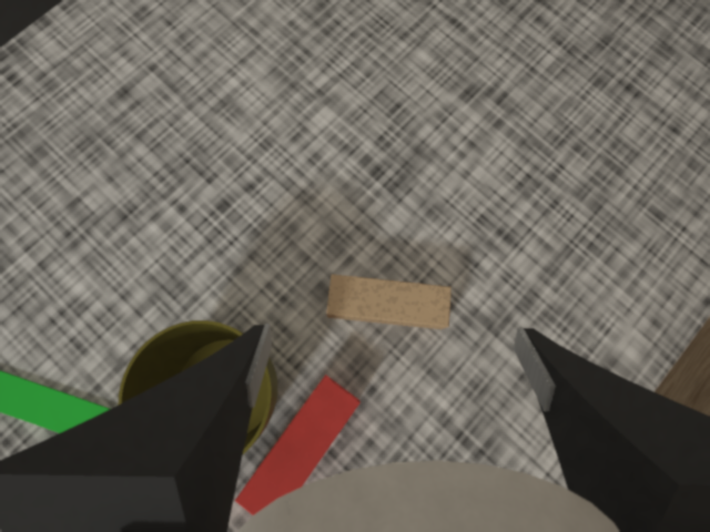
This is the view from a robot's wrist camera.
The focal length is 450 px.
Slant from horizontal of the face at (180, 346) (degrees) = 84
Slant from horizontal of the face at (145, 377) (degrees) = 87
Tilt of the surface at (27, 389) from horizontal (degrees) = 0
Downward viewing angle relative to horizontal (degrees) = 78
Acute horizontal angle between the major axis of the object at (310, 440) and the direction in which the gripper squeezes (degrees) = 55
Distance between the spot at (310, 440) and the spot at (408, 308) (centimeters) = 10.3
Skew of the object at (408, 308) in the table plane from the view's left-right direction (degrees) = 6
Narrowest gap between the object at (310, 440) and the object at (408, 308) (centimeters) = 3.8
